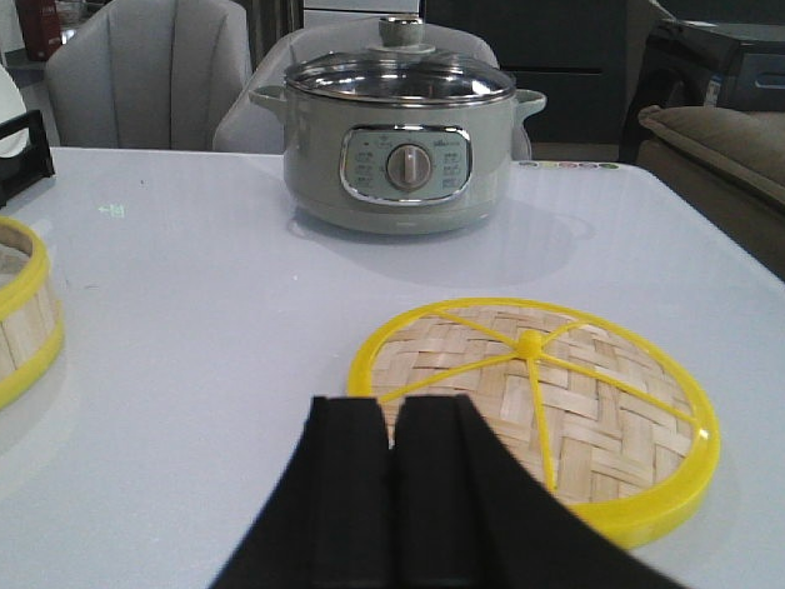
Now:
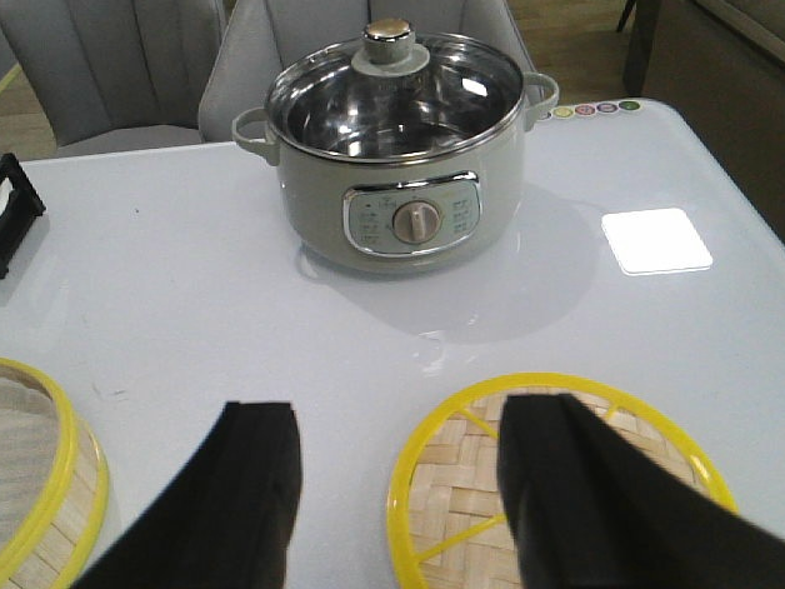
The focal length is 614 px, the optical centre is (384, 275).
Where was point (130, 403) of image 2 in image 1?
[101, 295]
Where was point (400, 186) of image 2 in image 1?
[397, 128]
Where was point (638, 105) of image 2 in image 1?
[616, 166]
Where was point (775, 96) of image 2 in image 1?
[744, 218]
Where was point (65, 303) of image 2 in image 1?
[55, 229]
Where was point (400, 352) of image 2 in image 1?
[379, 286]
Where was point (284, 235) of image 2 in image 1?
[279, 209]
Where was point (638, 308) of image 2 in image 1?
[612, 280]
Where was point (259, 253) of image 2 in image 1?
[252, 217]
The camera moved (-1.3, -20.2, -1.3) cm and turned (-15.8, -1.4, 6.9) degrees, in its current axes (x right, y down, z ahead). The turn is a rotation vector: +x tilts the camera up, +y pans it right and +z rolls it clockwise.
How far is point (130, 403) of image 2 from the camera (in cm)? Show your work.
Same point in image 1: (101, 295)
Lens distortion: small
Without the rotation = (101, 295) rotated by (15.8, 1.4, -6.9) degrees = (107, 158)
Parallax in y = 158 − 403 = -245 px
Pixels from centre = 158 − 275 = -117 px
Depth = (focal length × move down − pixels from centre × move ahead) ÷ parallax = (614 × (-20.2) − (-117) × (-1.3)) ÷ (-245) = (-12402.8 − 152.1) ÷ (-245) = -12554.9 ÷ (-245) = 51.2 cm
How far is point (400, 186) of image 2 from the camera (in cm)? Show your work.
Same point in image 1: (397, 128)
Lens distortion: small
Without the rotation = (397, 128) rotated by (15.8, 1.4, -6.9) degrees = (384, -70)
Parallax in y = -70 − 186 = -256 px
Pixels from centre = -70 − 275 = -345 px
Depth = (focal length × move down − pixels from centre × move ahead) ÷ parallax = (614 × (-20.2) − (-345) × (-1.3)) ÷ (-256) = (-12402.8 − 448.5) ÷ (-256) = -12851.3 ÷ (-256) = 50.2 cm
